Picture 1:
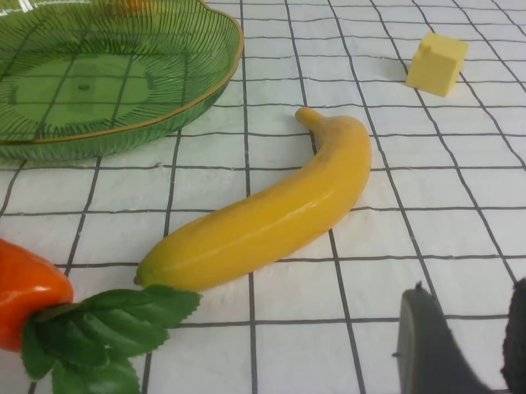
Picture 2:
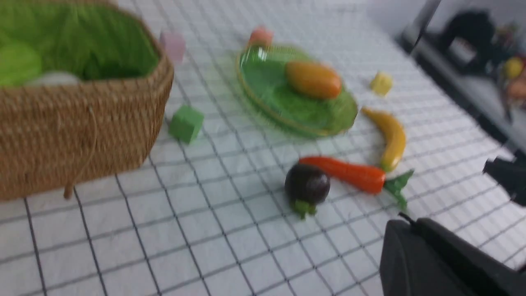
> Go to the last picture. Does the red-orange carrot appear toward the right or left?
Right
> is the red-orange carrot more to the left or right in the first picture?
Left
